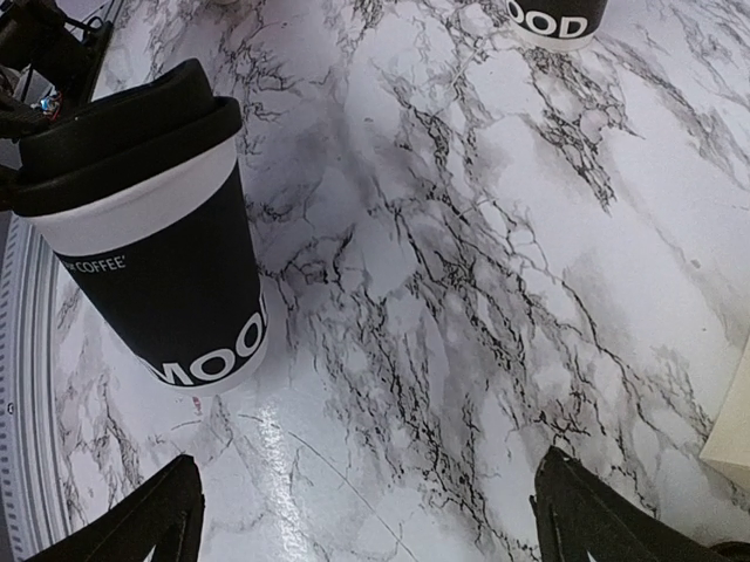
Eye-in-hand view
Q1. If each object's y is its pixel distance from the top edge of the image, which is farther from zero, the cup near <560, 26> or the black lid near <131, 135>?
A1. The black lid

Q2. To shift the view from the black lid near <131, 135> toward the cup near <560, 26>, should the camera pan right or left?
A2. Right

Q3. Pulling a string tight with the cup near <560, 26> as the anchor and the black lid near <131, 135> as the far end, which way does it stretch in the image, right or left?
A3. Left

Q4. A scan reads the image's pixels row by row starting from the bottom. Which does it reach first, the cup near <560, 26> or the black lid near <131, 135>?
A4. The black lid

